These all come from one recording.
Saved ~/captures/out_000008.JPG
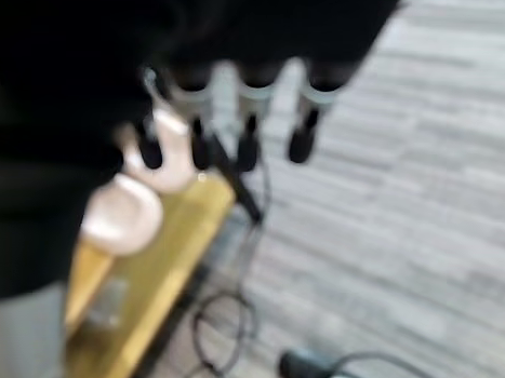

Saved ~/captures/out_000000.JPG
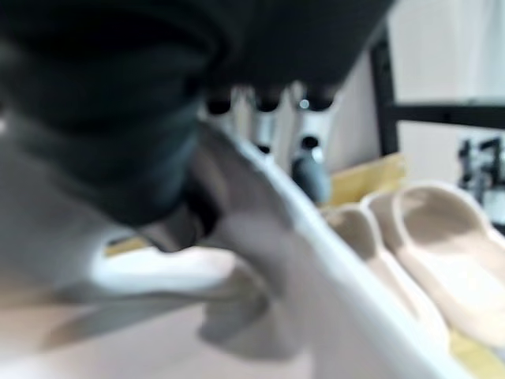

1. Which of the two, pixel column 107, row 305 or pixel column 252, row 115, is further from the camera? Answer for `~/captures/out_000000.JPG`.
pixel column 252, row 115
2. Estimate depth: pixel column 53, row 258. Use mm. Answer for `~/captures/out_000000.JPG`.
96
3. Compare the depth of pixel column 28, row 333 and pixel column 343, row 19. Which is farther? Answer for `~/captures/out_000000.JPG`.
pixel column 28, row 333
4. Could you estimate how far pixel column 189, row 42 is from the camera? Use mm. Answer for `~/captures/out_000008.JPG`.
70
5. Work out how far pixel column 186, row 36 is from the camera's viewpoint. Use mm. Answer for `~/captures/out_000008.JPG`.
62
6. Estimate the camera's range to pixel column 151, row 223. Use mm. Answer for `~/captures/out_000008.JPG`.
363
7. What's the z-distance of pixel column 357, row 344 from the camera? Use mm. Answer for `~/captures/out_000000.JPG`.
64
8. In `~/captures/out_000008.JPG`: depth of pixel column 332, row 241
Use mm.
562
